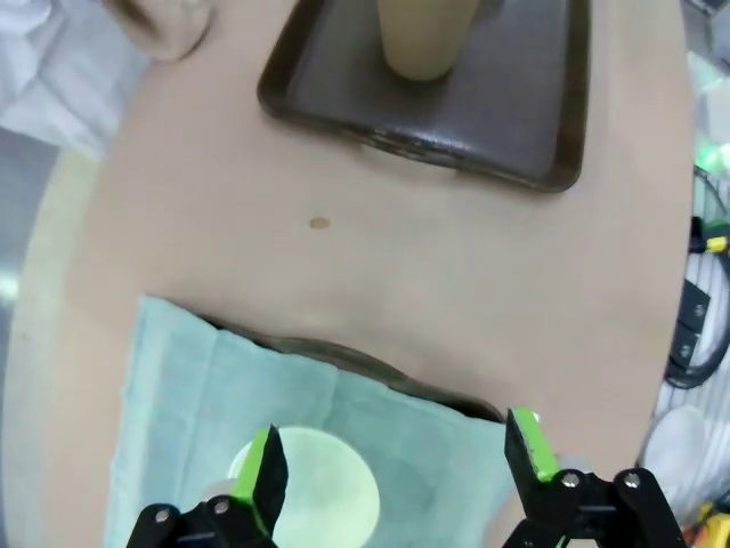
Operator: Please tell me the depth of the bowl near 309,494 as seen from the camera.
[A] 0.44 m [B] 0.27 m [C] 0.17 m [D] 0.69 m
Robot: B
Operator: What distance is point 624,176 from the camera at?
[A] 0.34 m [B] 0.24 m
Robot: A
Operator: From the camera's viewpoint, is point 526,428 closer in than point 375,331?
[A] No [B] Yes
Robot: B
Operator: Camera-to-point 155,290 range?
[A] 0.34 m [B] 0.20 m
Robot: A
